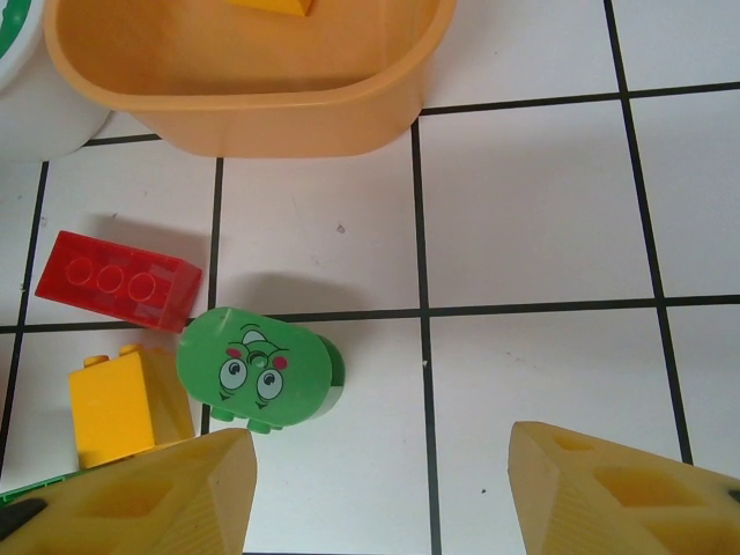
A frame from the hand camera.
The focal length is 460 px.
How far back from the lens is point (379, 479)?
18.9cm

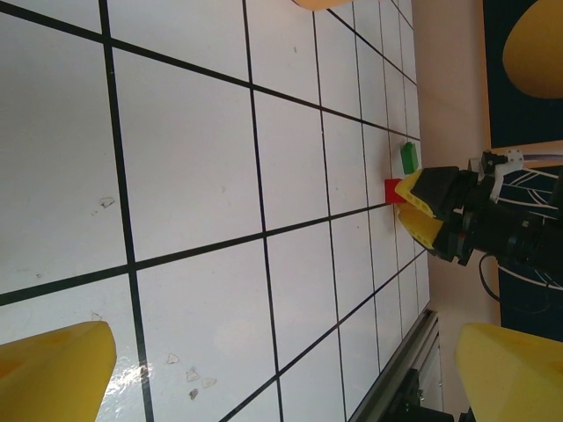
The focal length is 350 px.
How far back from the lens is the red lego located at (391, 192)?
45.9cm

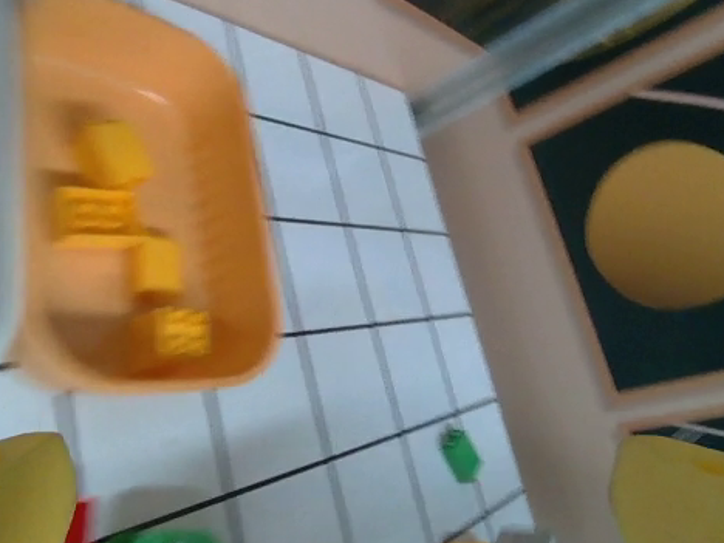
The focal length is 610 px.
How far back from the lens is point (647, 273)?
67.4cm

